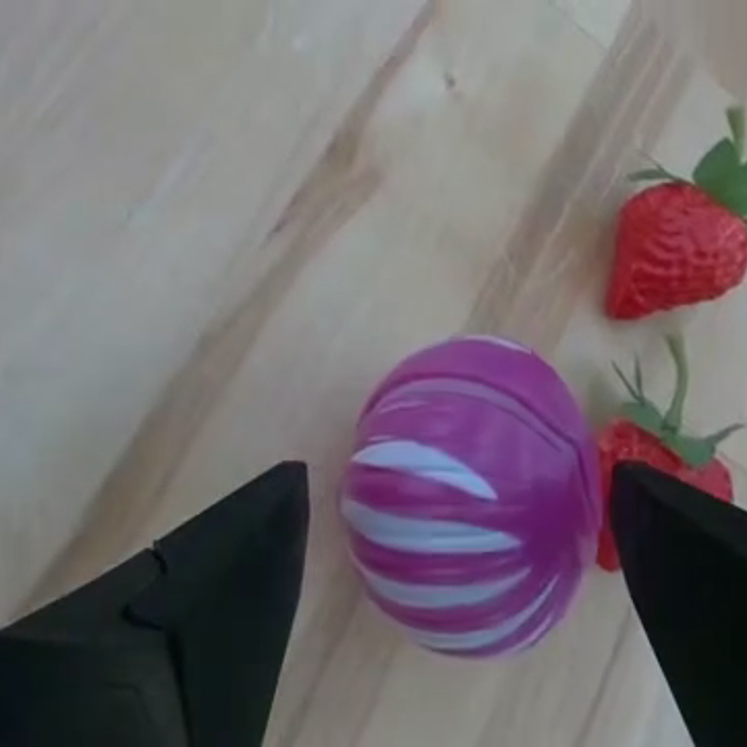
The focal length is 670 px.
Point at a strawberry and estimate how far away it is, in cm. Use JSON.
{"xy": [692, 231], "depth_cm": 15.3}
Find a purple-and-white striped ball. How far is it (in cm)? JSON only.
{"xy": [469, 505], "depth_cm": 10.0}
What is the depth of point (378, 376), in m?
0.144
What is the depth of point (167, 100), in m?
0.134
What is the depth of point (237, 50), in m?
0.141
